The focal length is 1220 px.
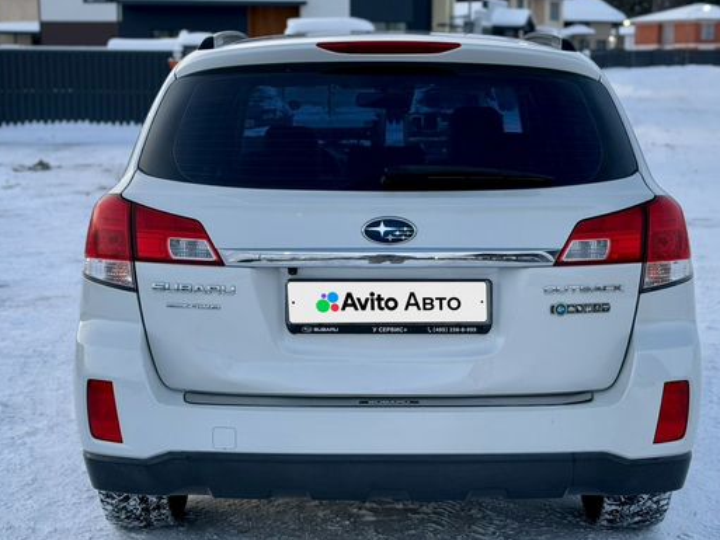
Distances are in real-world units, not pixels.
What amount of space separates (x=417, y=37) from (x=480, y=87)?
31cm

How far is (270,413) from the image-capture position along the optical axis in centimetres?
349

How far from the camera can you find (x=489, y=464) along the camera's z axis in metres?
3.50

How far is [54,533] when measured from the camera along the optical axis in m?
4.27

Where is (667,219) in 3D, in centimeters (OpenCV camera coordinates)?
(93, -15, 366)

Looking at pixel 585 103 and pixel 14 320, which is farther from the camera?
pixel 14 320

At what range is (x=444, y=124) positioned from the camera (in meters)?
3.73

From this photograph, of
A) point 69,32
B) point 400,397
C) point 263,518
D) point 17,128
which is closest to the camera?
point 400,397

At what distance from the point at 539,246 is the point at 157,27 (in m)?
44.1

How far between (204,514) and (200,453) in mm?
980

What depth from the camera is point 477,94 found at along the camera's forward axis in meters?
3.73

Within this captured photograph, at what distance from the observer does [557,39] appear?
4.48m

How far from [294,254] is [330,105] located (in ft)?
1.78

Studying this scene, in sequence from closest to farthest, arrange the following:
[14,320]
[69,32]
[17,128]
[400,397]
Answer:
[400,397] < [14,320] < [17,128] < [69,32]

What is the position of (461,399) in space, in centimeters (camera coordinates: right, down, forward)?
(29, 37, 350)

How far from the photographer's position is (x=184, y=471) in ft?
11.8

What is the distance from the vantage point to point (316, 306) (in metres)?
3.47

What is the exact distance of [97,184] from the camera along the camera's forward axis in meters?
16.3

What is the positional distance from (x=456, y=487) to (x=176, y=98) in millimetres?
1473

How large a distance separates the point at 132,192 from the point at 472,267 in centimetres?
105

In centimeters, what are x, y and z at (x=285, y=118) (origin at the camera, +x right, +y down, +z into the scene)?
(-23, -47, 378)

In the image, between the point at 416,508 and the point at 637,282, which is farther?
the point at 416,508

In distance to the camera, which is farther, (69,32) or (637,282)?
(69,32)
